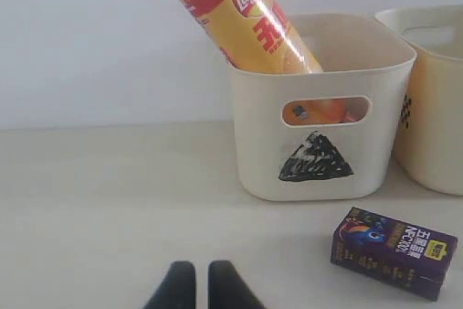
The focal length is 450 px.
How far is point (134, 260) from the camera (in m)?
0.43
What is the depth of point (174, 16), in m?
0.62
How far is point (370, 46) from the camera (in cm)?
55.1
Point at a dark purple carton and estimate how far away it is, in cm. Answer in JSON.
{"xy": [407, 255], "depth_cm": 35.5}
